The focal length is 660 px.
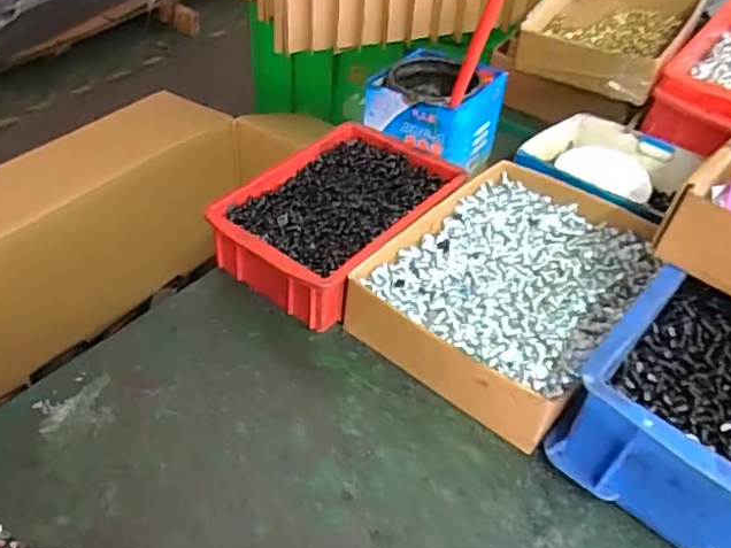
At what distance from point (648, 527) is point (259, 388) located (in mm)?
254

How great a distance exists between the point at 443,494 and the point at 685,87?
0.45m

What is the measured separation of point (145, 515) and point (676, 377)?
335mm

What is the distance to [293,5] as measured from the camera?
745 mm

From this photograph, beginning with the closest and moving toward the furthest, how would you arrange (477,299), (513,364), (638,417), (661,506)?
(638,417), (661,506), (513,364), (477,299)

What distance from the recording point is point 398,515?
0.40 meters

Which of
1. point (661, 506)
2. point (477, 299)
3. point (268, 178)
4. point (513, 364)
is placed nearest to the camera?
point (661, 506)

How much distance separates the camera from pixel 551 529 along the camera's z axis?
0.41 metres

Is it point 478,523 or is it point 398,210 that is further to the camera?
point 398,210

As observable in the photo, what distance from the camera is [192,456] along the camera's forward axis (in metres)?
0.41

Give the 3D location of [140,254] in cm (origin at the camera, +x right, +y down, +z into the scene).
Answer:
(-37.1, -3.3, 104.6)

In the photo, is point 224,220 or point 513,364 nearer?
point 513,364

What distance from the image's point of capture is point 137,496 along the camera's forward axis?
0.39m

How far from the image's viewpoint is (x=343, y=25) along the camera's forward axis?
76.4 cm

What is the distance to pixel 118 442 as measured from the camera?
41.2 centimetres

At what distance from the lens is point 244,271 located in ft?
1.68

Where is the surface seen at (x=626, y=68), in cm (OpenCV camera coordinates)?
(24.2, -19.3, 66.4)

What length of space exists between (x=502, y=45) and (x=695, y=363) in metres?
0.45

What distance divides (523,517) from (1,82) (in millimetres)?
2602

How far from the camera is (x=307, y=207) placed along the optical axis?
543mm

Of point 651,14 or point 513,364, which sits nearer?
point 513,364

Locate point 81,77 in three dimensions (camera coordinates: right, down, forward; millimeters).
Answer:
(-1126, -782, 2484)

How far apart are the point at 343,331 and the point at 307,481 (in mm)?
132
